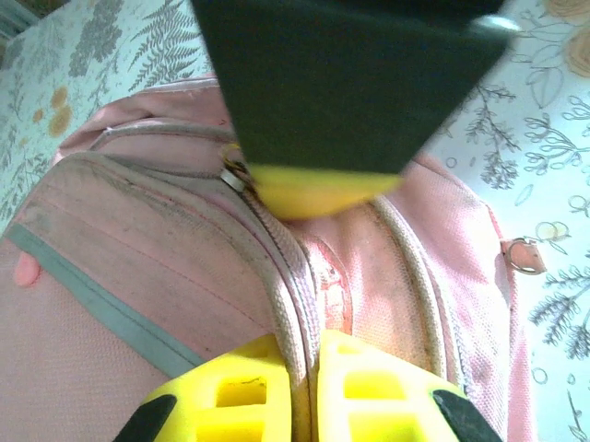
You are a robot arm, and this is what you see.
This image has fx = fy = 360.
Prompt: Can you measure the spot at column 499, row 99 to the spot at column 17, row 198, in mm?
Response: 480 millimetres

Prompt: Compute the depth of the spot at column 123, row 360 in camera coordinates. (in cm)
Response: 12.1 centimetres

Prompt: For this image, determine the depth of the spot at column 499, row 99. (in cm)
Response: 20.8 centimetres

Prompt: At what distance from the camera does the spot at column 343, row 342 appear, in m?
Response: 0.084 metres

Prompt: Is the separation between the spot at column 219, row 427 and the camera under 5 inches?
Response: yes

